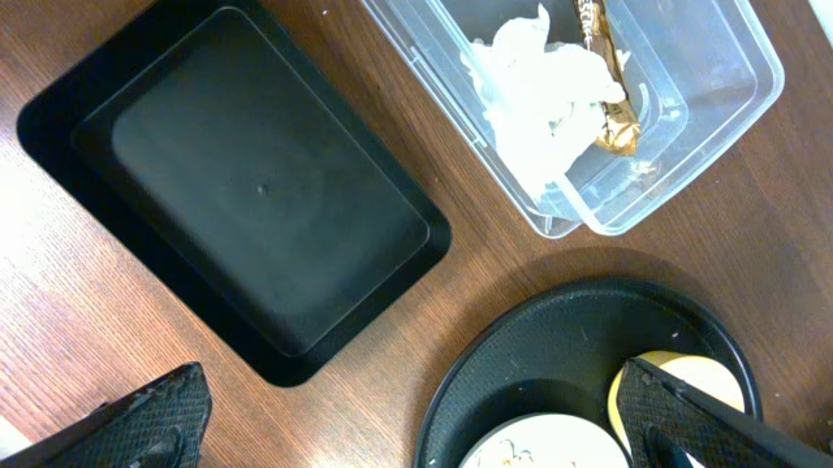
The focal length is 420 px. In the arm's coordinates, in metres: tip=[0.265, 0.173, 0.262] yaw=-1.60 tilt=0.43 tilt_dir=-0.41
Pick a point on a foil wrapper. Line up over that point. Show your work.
Foil wrapper: pixel (617, 138)
Where the gripper would land: (361, 256)
Offset right in the picture ≈ 0.219 m
Offset up in the picture ≈ 0.105 m
Picture right, in the arm's axes = (cos(yaw), sin(yaw)) = (cos(-1.60), sin(-1.60)) = (-0.029, -1.000)
Picture up, in the arm's axes = (-sin(yaw), cos(yaw)) = (1.000, -0.029)
Move = offset right × picture right + offset up × picture up = 0.219 × (-0.029, -1.000) + 0.105 × (1.000, -0.029) = (0.099, -0.222) m
New position = tip + move = (0.265, 0.173) + (0.099, -0.222) = (0.364, -0.049) m
Length of the move = √(0.099² + (-0.222)²) = 0.243 m
Already lined up (within 0.02 m)? 0.243 ≥ 0.02, so no
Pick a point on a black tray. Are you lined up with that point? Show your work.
Black tray: pixel (195, 131)
Where the gripper would land: (361, 256)
Offset right in the picture ≈ -0.131 m
Offset up in the picture ≈ 0.100 m
Picture right, in the arm's axes = (cos(yaw), sin(yaw)) = (cos(-1.60), sin(-1.60)) = (-0.029, -1.000)
Picture up, in the arm's axes = (-sin(yaw), cos(yaw)) = (1.000, -0.029)
Move = offset right × picture right + offset up × picture up = -0.131 × (-0.029, -1.000) + 0.100 × (1.000, -0.029) = (0.104, 0.128) m
New position = tip + move = (0.265, 0.173) + (0.104, 0.128) = (0.369, 0.301) m
Length of the move = √(0.104² + 0.128²) = 0.165 m
Lined up (within 0.02 m)? 0.165 ≥ 0.02, so no
